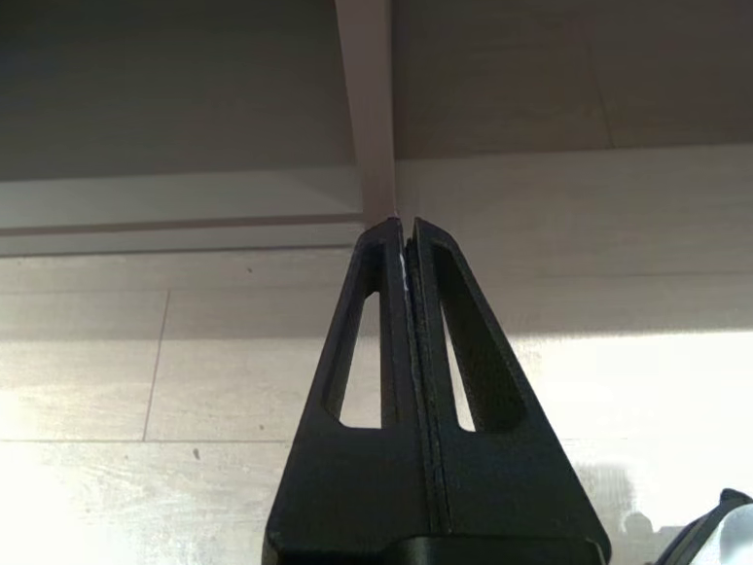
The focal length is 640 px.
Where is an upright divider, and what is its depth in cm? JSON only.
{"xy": [367, 105], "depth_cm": 59.9}
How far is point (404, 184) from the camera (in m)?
0.856
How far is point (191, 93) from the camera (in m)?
0.869
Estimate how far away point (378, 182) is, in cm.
70.2
